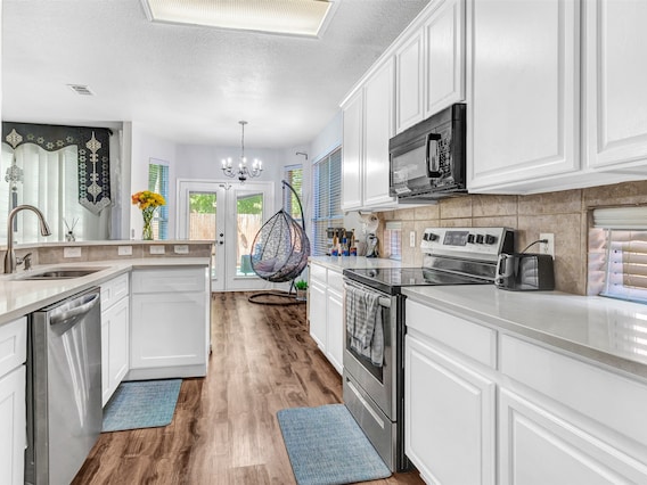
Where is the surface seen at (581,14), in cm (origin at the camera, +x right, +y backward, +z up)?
(80, -128, 71)

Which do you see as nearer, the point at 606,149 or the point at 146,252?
the point at 606,149

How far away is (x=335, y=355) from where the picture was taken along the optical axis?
9.73ft

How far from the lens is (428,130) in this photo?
2114 millimetres

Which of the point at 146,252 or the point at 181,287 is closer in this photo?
the point at 181,287

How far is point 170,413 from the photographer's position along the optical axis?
2406 millimetres

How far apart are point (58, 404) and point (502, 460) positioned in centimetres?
161

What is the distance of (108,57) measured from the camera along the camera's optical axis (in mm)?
3276

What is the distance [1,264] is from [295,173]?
510cm

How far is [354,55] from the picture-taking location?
3.29 meters

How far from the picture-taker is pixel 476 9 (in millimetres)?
1788

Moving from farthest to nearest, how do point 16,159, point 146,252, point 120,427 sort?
point 16,159 → point 146,252 → point 120,427

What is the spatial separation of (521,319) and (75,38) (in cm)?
345

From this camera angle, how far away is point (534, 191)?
1.86m

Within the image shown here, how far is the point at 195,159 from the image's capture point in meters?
6.91

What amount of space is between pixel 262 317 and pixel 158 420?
2796 millimetres

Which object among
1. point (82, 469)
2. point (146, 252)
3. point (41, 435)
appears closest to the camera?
point (41, 435)

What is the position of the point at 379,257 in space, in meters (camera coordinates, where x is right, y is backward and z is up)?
(0.53, -3.81, -0.14)

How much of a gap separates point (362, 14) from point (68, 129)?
15.1 feet

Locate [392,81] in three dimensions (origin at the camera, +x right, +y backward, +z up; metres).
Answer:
(0.44, -2.59, 1.03)

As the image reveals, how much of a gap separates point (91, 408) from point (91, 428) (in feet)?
0.32

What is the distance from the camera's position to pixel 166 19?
2728 mm

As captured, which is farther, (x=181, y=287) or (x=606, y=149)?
(x=181, y=287)
